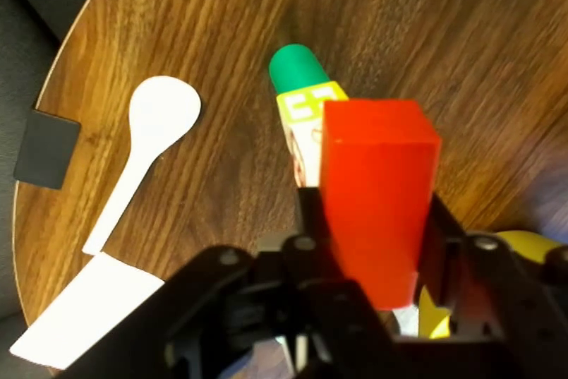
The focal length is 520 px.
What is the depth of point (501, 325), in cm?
9.1
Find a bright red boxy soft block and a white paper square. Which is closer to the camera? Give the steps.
Bright red boxy soft block: pixel (382, 185), depth ≈ 14.4 cm
White paper square: pixel (87, 312), depth ≈ 38.3 cm
Depths: 14.4 < 38.3
Closer: bright red boxy soft block
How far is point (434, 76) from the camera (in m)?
0.323
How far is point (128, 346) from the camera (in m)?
0.091
